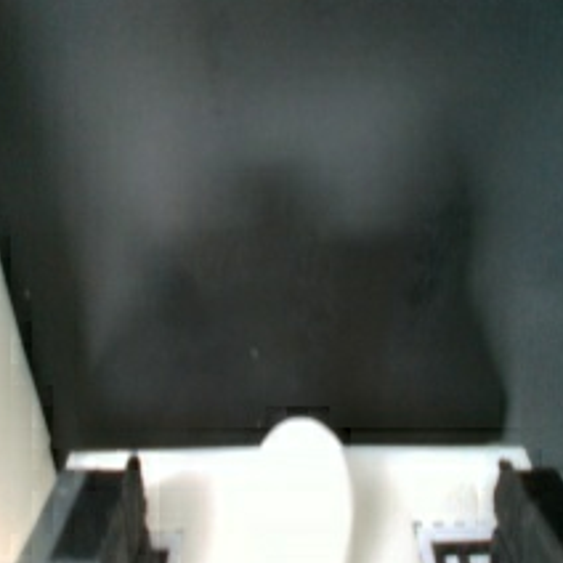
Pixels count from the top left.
Question: I'd like the distance from the camera to pixel x=386, y=357. (in centimetres) No need to be exact. Write numbers in words.
Answer: Ten centimetres.

Question: Need depth of pixel x=325, y=176 from the camera. (in centimetres) No need to be exact. Write numbers in words.
Answer: Nine centimetres.

Question: Checking: how far is pixel x=65, y=144 from my camera right now? (in centimetres) No need to be exact. Write numbers in words.
Answer: Nine centimetres.

Question: Find the real distance, not the image one, between pixel x=19, y=104 and pixel x=386, y=357. (in centimetres) No need to be exact. Write numbers in words.
Answer: Eight centimetres.

Question: Camera-to-pixel x=19, y=104 range? (in centimetres) No need to be exact. Write numbers in words.
Answer: Eight centimetres.

Question: What depth does the camera see pixel x=41, y=30 at? (in centimetres) No need to be exact. Write numbers in words.
Answer: Eight centimetres.

